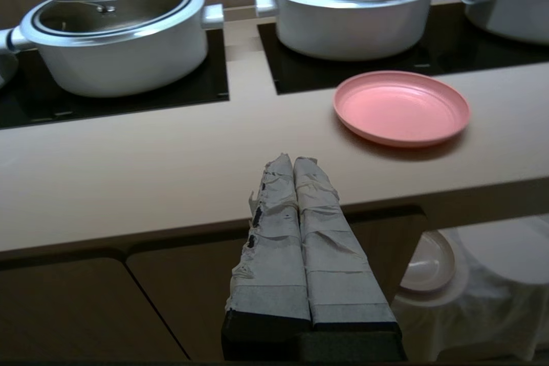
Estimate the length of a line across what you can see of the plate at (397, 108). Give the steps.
Real size ~ 19.8 cm
Edges: (333, 103), (469, 115)
Apparent size = sqrt((469 - 333)**2 + (115 - 103)**2) = 137 px
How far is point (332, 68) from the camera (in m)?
0.643
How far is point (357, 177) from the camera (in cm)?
43.2
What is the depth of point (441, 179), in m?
0.420
